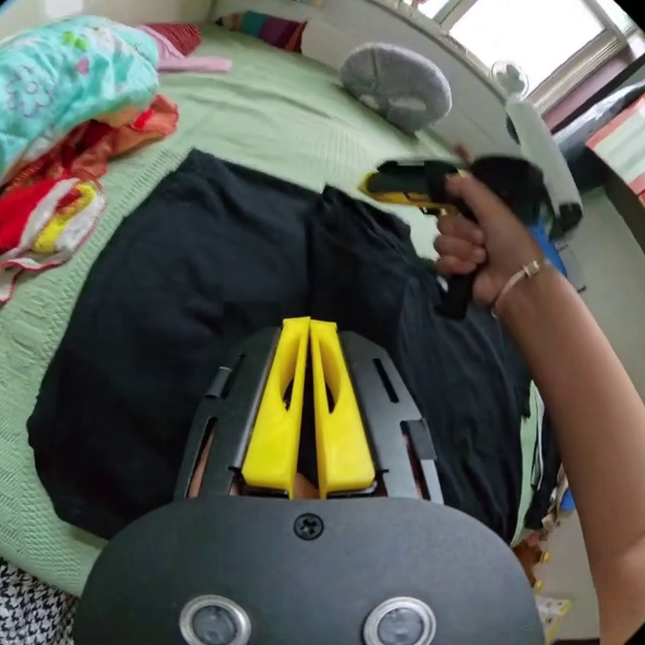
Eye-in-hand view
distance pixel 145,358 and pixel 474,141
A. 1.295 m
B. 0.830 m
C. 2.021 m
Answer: C
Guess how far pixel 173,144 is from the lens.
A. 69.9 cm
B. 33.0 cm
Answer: B
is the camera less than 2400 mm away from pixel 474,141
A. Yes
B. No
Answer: A
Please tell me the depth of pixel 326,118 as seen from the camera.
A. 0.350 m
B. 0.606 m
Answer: B
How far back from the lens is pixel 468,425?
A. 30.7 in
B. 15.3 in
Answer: B
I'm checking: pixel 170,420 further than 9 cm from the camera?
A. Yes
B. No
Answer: A
